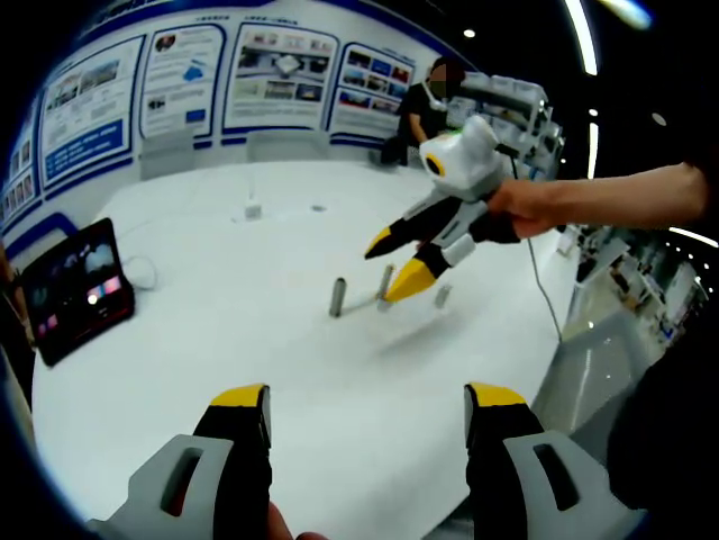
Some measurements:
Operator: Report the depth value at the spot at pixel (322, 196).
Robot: 65.6 cm
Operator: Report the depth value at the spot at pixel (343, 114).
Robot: 199.2 cm
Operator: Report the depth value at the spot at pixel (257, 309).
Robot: 28.6 cm
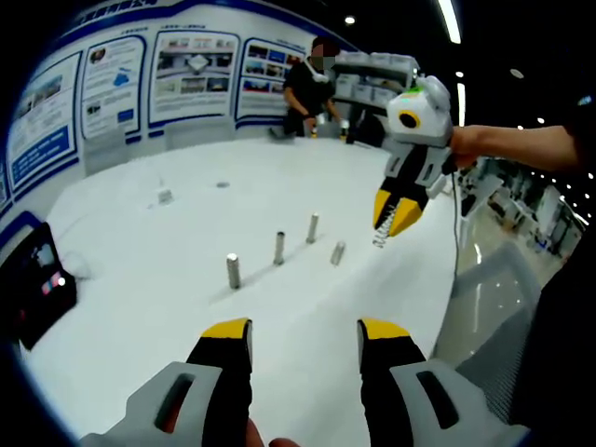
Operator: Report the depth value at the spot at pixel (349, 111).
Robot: 316.8 cm
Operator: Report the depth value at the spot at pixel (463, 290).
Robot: 29.1 cm
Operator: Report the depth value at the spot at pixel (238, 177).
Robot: 57.4 cm
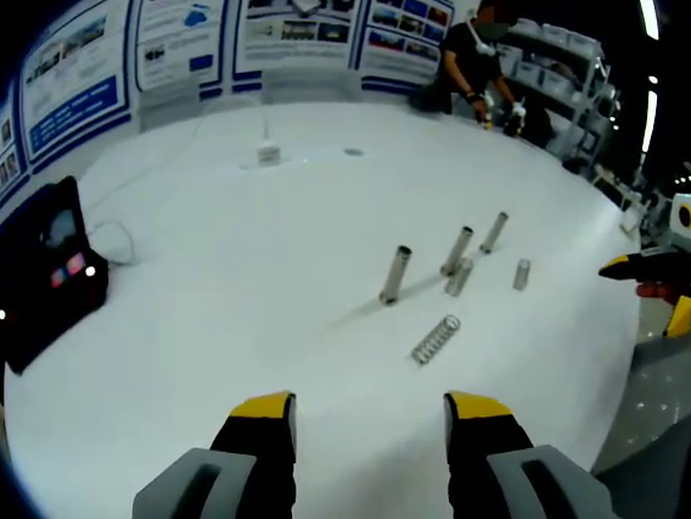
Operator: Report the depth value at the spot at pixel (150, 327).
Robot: 17.6 cm
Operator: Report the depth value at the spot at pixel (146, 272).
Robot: 21.7 cm
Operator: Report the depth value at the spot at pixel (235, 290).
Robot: 21.6 cm
